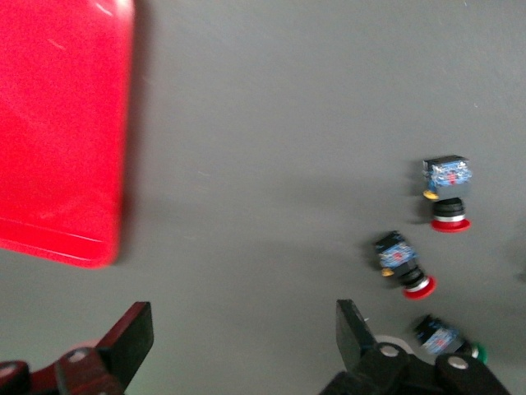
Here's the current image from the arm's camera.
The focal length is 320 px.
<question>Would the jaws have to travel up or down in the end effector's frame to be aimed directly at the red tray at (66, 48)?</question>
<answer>Up.</answer>
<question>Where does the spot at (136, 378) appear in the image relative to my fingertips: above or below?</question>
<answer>Below.</answer>
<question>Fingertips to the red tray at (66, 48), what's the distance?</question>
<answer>35.2 centimetres.</answer>
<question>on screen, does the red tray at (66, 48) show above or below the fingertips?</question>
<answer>Above.</answer>
